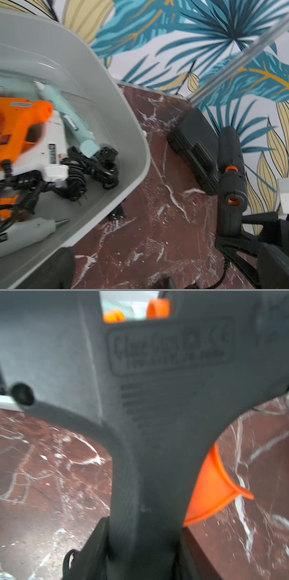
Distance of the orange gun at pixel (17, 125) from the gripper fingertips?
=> 10.1 in
